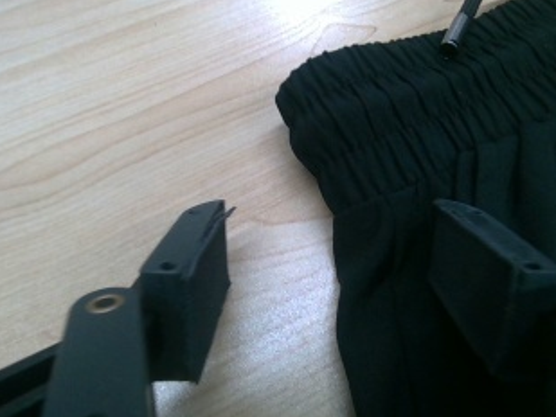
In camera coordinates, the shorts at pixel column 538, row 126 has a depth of 0.12 metres.
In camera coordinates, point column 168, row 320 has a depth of 0.07 metres.
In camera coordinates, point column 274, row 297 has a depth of 0.11 metres.
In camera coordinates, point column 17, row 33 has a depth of 0.16 metres.
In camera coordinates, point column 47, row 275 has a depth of 0.11 metres.
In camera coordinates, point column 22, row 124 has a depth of 0.14 metres.
